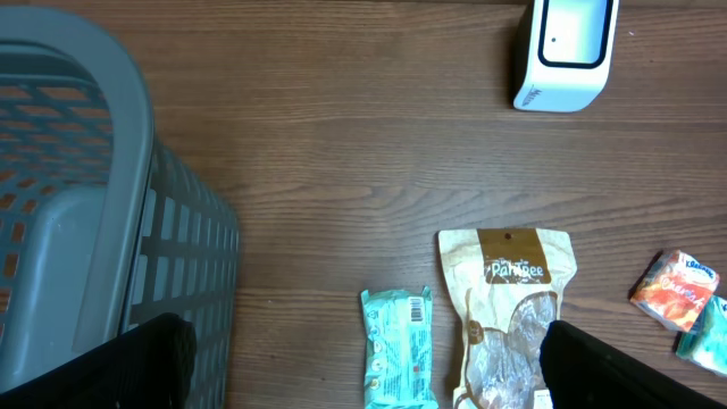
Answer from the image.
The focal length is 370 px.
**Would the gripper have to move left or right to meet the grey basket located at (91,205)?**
left

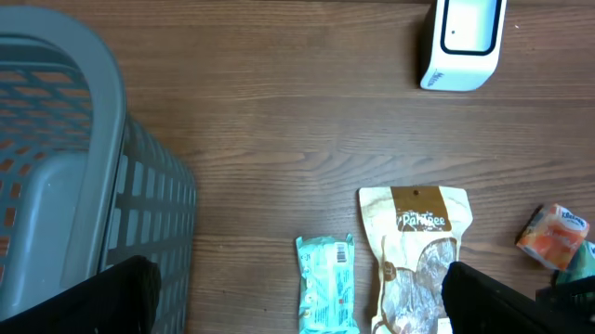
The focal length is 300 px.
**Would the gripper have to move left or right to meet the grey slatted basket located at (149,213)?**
left

